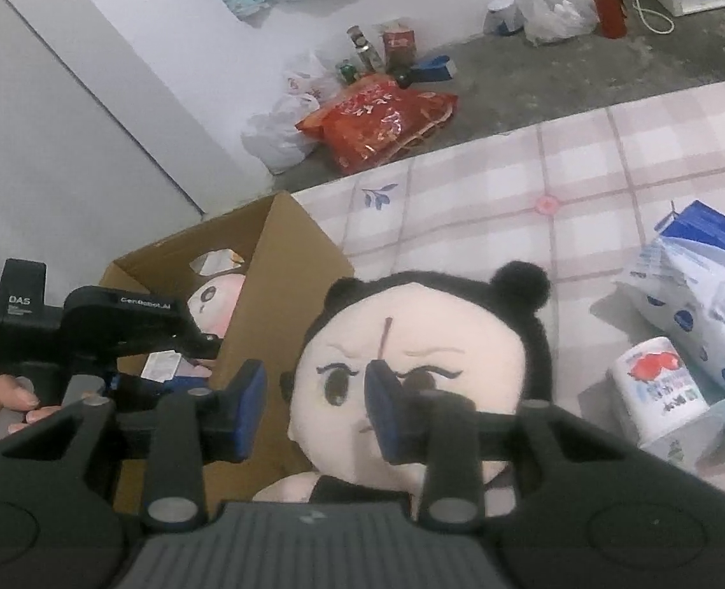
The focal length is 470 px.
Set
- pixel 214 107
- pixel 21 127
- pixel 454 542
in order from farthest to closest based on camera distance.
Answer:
1. pixel 214 107
2. pixel 21 127
3. pixel 454 542

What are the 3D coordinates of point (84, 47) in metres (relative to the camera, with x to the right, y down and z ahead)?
(-0.841, -0.753, 1.135)

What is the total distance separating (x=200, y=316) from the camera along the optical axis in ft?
1.44

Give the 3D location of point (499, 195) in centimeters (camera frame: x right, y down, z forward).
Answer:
(12.9, -9.0, 42.6)

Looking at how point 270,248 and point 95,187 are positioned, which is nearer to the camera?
point 270,248

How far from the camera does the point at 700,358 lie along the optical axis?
8.68 inches

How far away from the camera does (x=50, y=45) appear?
44.33 inches

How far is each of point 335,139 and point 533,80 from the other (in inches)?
24.02

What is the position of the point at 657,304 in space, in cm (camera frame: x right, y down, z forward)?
(18.2, 0.9, 25.3)

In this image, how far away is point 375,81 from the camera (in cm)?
139.9

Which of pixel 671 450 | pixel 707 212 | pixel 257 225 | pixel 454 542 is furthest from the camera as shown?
pixel 257 225

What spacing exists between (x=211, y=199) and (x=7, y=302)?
144.8cm

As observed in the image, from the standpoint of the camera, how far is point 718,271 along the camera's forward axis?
0.21 metres

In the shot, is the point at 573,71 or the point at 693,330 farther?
the point at 573,71

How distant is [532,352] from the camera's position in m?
0.25

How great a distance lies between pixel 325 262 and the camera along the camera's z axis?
43.3 centimetres

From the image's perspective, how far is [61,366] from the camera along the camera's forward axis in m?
0.28

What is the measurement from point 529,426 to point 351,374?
0.18 meters

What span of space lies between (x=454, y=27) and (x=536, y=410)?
1756mm

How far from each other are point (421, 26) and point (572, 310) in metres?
1.55

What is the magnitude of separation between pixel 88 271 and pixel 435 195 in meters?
1.18

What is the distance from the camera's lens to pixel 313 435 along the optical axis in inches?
10.28

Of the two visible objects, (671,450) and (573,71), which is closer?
(671,450)
